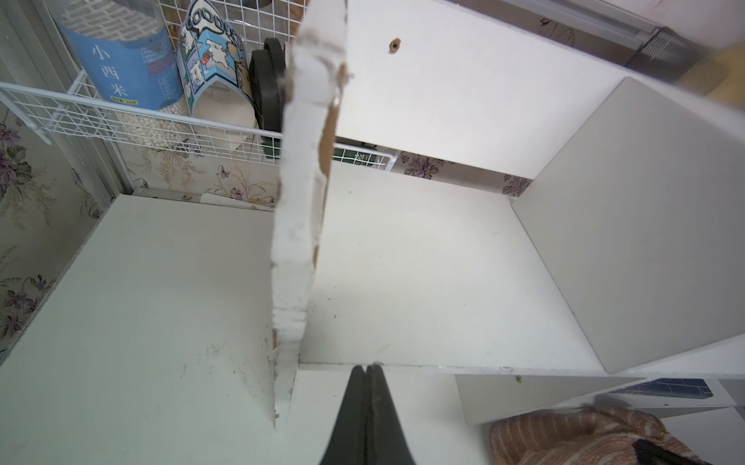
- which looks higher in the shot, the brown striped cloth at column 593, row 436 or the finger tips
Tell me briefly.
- In the shot, the finger tips appear higher than the brown striped cloth at column 593, row 436.
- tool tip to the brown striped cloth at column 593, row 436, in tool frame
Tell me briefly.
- Head 0.225m to the right, 0.201m down and 0.082m forward.
